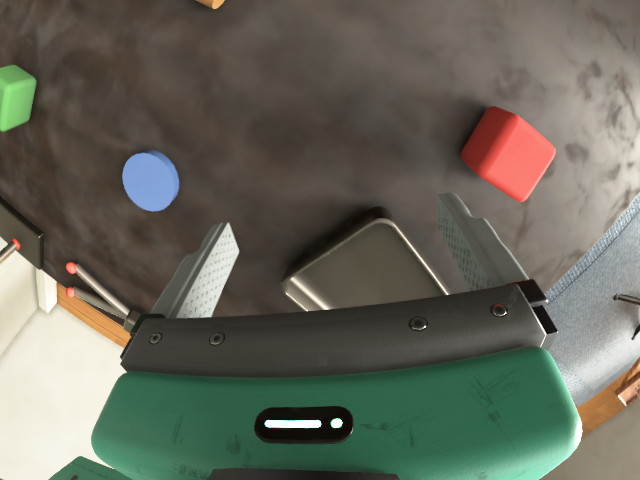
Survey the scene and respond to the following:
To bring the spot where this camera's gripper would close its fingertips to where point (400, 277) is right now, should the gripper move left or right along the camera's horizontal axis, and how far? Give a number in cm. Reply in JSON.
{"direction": "right", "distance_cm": 5.9}

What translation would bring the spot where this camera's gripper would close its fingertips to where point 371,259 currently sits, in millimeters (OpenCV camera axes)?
(33, 24, 77)

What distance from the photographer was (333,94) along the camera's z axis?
0.181 metres

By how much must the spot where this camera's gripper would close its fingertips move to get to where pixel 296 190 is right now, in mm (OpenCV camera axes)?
(-23, -26, 53)

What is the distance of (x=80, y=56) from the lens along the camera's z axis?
161 millimetres

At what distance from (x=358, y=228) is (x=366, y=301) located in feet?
0.284

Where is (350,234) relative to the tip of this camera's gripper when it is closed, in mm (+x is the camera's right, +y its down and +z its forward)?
(13, 5, 43)

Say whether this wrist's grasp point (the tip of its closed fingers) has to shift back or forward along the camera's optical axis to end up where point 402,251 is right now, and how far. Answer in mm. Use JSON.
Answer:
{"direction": "forward", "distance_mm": 72}

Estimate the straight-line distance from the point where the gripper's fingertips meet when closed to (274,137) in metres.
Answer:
0.077

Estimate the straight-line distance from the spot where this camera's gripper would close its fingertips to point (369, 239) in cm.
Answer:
7.4

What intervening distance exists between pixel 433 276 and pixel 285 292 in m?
0.112

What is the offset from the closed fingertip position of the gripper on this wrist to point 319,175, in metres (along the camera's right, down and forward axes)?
(-0.007, -0.035, 0.046)

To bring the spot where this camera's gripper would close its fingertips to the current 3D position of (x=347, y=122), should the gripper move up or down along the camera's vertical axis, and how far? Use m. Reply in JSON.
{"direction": "up", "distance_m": 0.066}

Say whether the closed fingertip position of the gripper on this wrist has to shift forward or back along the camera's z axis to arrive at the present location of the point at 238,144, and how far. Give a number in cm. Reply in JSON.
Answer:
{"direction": "forward", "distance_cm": 3.6}

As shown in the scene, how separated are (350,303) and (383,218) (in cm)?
9.8

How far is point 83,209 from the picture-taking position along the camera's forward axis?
0.767 ft

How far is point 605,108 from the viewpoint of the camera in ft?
0.522

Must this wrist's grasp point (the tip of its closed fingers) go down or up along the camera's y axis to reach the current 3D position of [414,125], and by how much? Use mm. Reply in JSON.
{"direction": "up", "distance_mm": 65}

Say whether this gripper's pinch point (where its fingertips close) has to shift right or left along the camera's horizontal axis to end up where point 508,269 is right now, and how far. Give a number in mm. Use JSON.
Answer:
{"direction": "right", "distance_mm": 58}

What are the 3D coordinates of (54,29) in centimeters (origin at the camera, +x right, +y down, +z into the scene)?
(-21.1, -16.7, 14.5)
